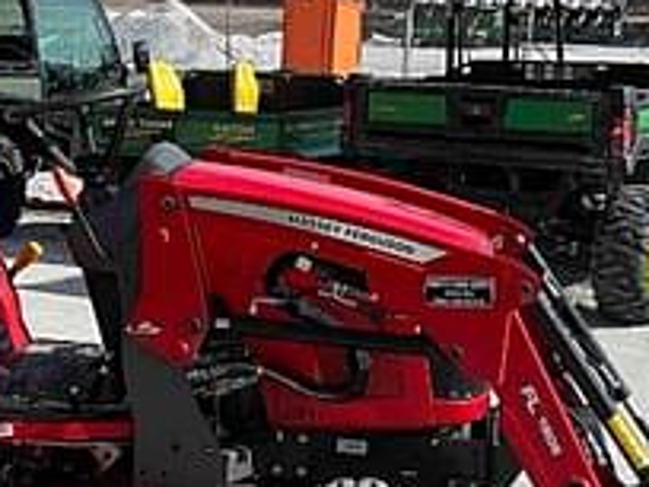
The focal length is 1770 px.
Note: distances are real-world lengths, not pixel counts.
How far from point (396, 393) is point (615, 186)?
522 centimetres

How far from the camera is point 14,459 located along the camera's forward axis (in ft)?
15.8

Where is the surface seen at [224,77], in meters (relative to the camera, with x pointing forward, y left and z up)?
(12.79, 0.72, 1.19)

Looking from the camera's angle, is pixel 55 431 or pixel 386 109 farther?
pixel 386 109

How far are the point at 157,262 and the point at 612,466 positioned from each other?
129cm

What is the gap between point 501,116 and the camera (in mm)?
9776

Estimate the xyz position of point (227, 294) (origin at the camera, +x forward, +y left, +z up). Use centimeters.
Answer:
(452, 25, -13)

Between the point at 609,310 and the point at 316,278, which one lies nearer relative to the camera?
the point at 316,278

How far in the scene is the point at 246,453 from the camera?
15.1ft

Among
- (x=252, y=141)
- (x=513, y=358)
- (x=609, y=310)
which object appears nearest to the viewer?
(x=513, y=358)

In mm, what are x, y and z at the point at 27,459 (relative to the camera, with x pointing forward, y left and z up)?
(4803, 811, -590)

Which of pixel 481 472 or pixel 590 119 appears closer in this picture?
pixel 481 472

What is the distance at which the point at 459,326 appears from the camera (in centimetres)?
443

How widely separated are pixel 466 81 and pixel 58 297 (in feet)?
10.5

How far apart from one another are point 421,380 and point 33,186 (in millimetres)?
10602

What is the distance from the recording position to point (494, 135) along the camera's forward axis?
32.2 ft

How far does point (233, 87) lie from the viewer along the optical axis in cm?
1266

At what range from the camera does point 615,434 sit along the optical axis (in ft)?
15.1

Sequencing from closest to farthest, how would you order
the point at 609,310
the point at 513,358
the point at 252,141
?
the point at 513,358, the point at 609,310, the point at 252,141

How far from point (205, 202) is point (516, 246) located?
2.63 ft

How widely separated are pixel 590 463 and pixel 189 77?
29.0ft

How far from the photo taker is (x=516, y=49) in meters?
12.3

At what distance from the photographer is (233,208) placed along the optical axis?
4.47 m
